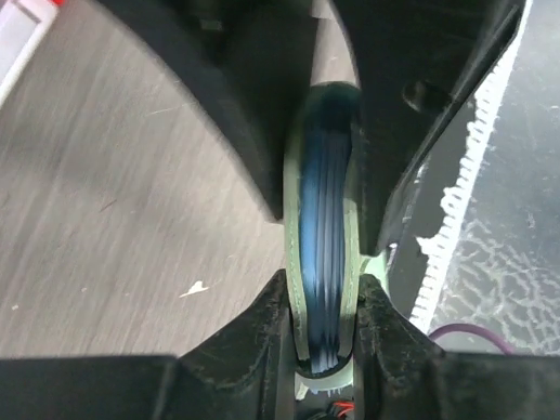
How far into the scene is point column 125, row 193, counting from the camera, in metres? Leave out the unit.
0.374
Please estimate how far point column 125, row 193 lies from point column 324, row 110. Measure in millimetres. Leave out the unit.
273
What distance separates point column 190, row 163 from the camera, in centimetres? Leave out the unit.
39.0
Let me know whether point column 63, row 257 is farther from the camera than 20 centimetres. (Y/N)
Y
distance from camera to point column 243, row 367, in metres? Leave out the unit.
0.077
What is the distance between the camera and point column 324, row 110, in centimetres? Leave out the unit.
13.5
